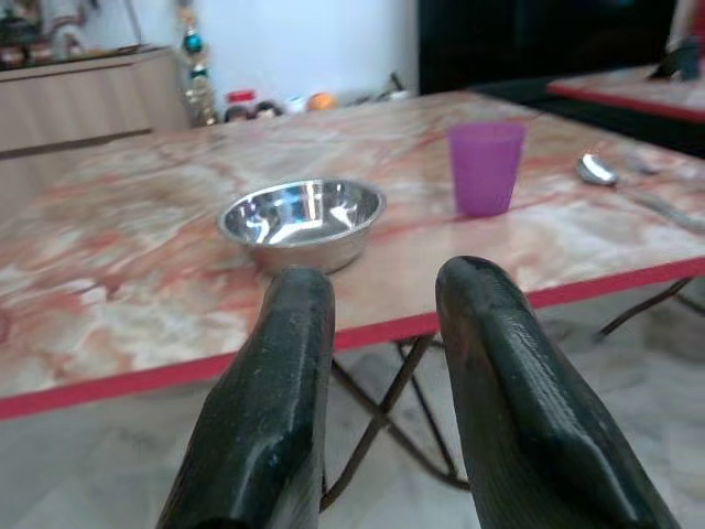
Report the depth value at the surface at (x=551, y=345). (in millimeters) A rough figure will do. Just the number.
71
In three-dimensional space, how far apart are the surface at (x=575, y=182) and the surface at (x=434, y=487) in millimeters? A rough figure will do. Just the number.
738
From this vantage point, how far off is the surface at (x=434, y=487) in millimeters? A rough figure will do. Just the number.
960
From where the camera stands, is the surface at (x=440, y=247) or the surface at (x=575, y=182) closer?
surface at (x=440, y=247)
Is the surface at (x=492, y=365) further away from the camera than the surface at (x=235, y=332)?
No.
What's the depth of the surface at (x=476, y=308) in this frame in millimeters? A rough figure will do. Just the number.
80
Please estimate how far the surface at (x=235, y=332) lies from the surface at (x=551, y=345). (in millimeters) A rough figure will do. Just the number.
288
